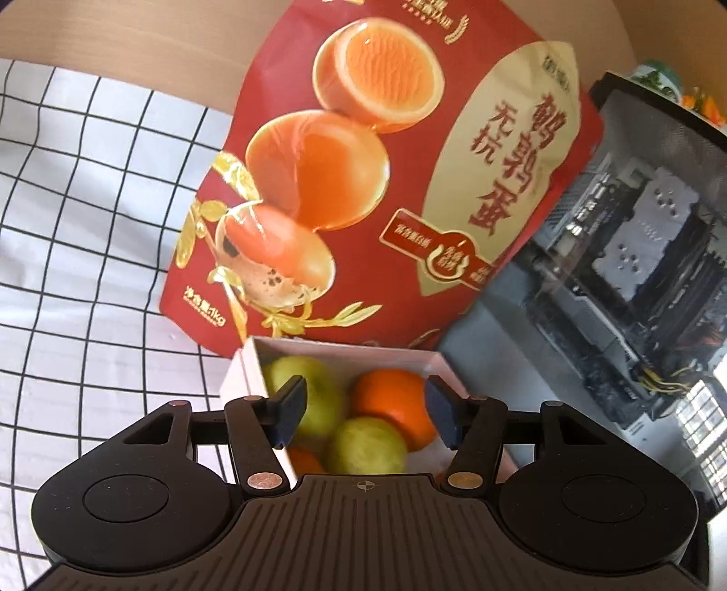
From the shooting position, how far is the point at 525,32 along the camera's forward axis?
170mm

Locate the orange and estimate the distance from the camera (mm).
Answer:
[390, 400], 245 mm

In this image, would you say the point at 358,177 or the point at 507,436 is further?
the point at 358,177

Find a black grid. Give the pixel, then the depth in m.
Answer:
[91, 227], 0.189 m

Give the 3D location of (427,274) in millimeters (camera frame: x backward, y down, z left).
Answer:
(-246, -18, -46)

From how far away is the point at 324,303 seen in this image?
235mm

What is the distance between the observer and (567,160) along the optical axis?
0.777 ft

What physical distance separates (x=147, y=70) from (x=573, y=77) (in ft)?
1.097

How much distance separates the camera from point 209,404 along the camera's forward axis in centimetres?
21.7

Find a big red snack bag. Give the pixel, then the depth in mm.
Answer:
(372, 173), 194 mm

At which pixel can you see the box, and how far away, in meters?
(248, 364), 0.195 meters

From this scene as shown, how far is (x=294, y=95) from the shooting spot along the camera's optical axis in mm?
166

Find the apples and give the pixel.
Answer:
[314, 396]

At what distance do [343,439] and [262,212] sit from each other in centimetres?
15.1

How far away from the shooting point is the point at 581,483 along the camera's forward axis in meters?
0.051

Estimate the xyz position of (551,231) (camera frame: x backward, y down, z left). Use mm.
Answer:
(-329, -74, -207)

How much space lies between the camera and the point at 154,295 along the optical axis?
0.785ft

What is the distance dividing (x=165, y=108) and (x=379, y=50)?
6.30 inches

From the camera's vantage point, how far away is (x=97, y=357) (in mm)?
182

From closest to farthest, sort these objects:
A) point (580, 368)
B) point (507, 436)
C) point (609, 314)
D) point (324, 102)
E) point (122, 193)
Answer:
point (507, 436)
point (324, 102)
point (122, 193)
point (609, 314)
point (580, 368)

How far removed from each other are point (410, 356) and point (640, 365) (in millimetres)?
221

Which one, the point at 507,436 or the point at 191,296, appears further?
the point at 191,296
